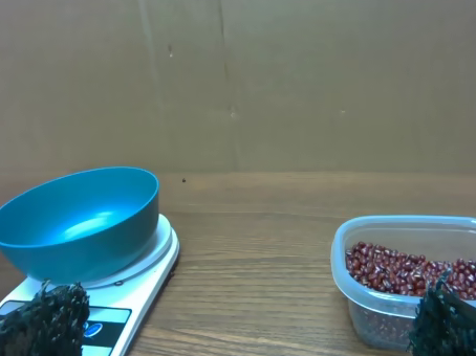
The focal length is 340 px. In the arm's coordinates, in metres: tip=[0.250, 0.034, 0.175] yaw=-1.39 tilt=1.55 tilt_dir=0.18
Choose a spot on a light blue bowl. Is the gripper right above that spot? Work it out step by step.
Light blue bowl: pixel (72, 229)
Going straight down, the gripper lands: below the image
Gap right in the image ≈ -0.237 m
Gap up in the image ≈ 0.274 m
Image right, in the arm's axes = (cos(yaw), sin(yaw)) = (cos(-1.39), sin(-1.39)) = (0.180, -0.984)
Image up, in the arm's axes = (-sin(yaw), cos(yaw)) = (0.984, 0.180)
Move = gap right × image right + gap up × image up = -0.237 × (0.180, -0.984) + 0.274 × (0.984, 0.180) = (0.227, 0.283) m
Goal = tip + move = (0.250, 0.034) + (0.227, 0.283) = (0.477, 0.317) m
Distance to move = √(0.227² + 0.283²) = 0.363 m
Lined up (within 0.02 m)? 0.363 ≥ 0.02, so no
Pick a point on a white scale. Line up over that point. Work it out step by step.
White scale: pixel (124, 294)
Going straight down, the gripper lands: below the image
Gap right in the image ≈ -0.144 m
Gap up in the image ≈ 0.183 m
Image right, in the arm's axes = (cos(yaw), sin(yaw)) = (cos(-1.39), sin(-1.39)) = (0.180, -0.984)
Image up, in the arm's axes = (-sin(yaw), cos(yaw)) = (0.984, 0.180)
Move = gap right × image right + gap up × image up = -0.144 × (0.180, -0.984) + 0.183 × (0.984, 0.180) = (0.154, 0.175) m
Goal = tip + move = (0.250, 0.034) + (0.154, 0.175) = (0.404, 0.209) m
Distance to move = √(0.154² + 0.175²) = 0.233 m
Lined up already (within 0.02 m)? 0.233 ≥ 0.02, so no
